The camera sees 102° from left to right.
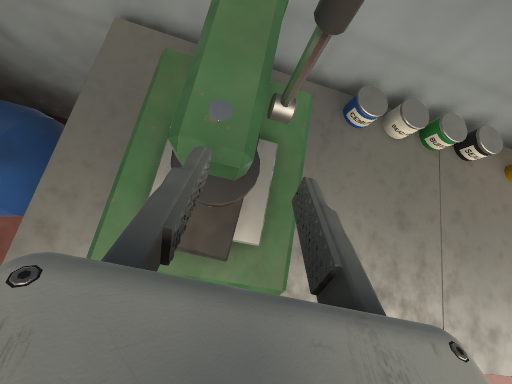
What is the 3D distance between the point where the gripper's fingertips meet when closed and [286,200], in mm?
270

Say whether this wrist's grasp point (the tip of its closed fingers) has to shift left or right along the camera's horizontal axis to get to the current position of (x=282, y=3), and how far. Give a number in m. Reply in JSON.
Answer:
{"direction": "right", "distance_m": 0.027}

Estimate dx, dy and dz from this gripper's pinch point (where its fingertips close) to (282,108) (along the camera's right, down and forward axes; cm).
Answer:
(2.6, -6.6, 5.4)

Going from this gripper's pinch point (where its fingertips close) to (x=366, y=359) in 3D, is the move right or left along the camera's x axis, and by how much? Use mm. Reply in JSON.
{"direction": "right", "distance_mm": 23}

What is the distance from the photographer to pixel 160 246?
7.5 cm

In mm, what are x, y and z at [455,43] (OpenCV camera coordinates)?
(443, -330, 461)

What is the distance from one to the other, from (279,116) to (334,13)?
97 millimetres

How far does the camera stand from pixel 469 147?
2.084ft

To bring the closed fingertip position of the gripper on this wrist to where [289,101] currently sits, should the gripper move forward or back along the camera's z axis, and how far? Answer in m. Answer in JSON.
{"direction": "forward", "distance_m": 0.045}

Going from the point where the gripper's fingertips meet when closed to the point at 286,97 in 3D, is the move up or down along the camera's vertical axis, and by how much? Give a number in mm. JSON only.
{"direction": "up", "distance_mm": 71}

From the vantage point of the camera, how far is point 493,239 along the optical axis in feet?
2.079

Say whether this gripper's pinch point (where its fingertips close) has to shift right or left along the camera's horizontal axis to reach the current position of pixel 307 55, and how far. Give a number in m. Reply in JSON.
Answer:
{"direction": "right", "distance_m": 0.037}

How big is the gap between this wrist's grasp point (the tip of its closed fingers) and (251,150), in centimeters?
3.2

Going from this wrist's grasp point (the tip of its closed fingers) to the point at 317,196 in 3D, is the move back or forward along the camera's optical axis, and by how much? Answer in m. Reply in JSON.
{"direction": "back", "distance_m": 0.026}

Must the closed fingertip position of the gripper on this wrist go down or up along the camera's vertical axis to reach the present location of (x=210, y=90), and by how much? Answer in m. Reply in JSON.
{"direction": "up", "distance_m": 0.067}

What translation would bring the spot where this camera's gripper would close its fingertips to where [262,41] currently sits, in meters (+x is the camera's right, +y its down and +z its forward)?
(0.007, -0.121, 0.041)

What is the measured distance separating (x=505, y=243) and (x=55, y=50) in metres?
1.600

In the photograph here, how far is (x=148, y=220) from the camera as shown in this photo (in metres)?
0.069

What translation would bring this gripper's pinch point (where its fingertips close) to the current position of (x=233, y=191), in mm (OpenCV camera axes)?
(-29, 13, 131)
